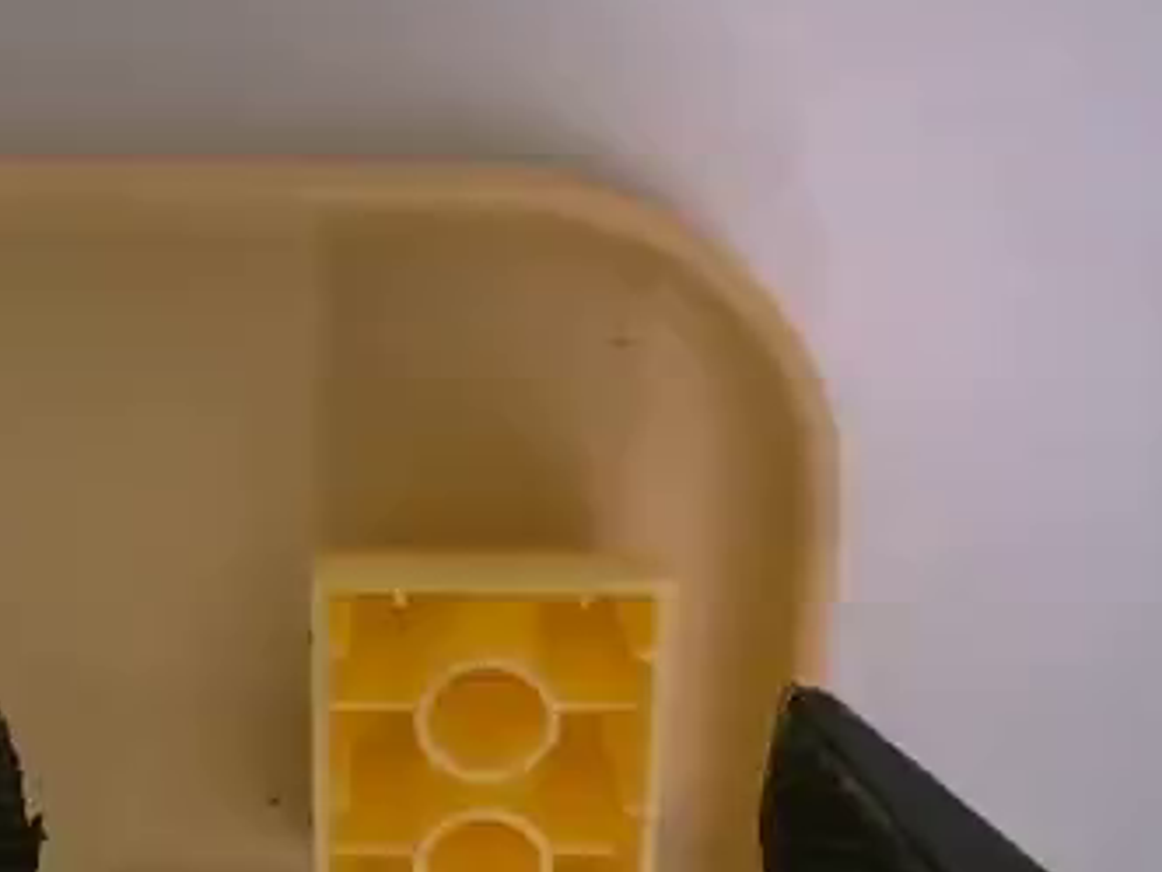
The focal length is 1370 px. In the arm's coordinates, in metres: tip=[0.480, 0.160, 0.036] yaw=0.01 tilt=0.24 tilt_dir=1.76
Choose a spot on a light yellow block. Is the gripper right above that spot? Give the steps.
Light yellow block: pixel (484, 684)
Where the gripper would land: (410, 555)
Gap right in the picture ≈ 0.008 m
Gap up in the picture ≈ -0.013 m
Picture right, in the arm's axes = (cos(yaw), sin(yaw)) = (cos(0.01), sin(0.01)) = (1.000, 0.010)
Picture up, in the arm's axes = (-sin(yaw), cos(yaw)) = (-0.010, 1.000)
Move = gap right × picture right + gap up × picture up = 0.008 × (1.000, 0.010) + (-0.013) × (-0.010, 1.000) = (0.008, -0.013) m
New position = tip + move = (0.480, 0.160) + (0.008, -0.013) = (0.488, 0.147) m
Distance to move = √(0.008² + (-0.013)²) = 0.015 m
Lined up (within 0.02 m)? 0.015 < 0.02, so yes
